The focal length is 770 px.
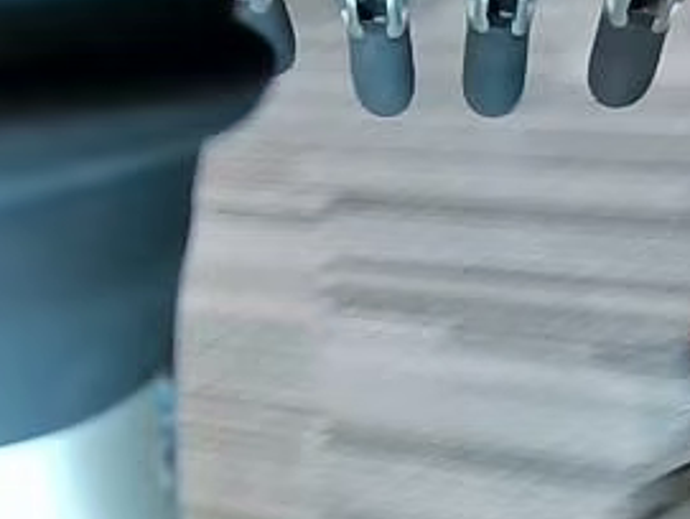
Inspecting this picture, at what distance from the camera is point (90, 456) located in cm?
7.5

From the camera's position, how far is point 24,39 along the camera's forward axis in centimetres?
5.5

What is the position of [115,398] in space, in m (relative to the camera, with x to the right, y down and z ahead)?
(-0.021, 0.013, 0.074)

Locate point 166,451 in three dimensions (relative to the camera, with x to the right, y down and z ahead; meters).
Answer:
(-0.019, 0.021, 0.085)

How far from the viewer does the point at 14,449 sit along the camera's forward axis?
0.234 feet

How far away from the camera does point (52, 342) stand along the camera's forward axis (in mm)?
67

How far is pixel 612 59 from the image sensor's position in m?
0.161

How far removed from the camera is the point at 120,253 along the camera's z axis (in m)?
0.067

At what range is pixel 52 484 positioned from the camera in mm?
74

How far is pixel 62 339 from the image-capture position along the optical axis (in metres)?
0.068

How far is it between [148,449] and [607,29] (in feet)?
0.402

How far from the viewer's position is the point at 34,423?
0.071m

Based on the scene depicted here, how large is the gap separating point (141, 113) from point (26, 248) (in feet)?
0.046

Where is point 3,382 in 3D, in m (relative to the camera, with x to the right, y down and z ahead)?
(-0.028, 0.010, 0.067)
